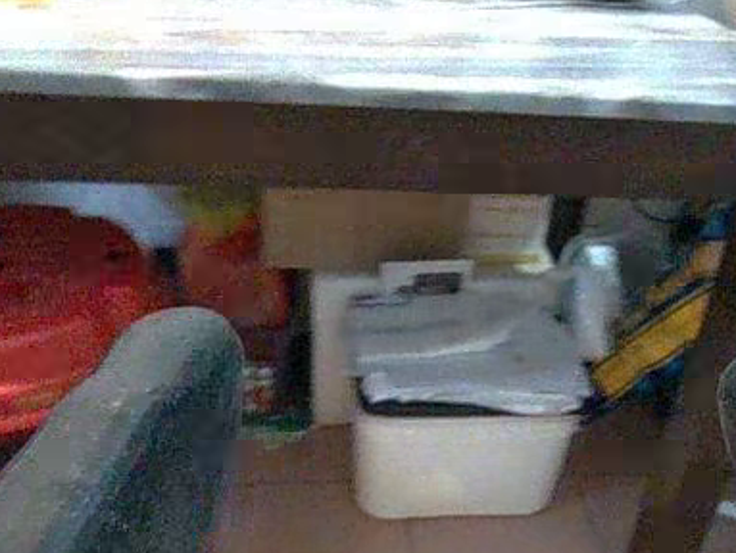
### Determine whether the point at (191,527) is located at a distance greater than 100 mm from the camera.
No

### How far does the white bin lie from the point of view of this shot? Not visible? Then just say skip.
The estimated depth of the white bin from the camera is 1010 mm.

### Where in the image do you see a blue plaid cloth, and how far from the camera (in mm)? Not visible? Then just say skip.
skip

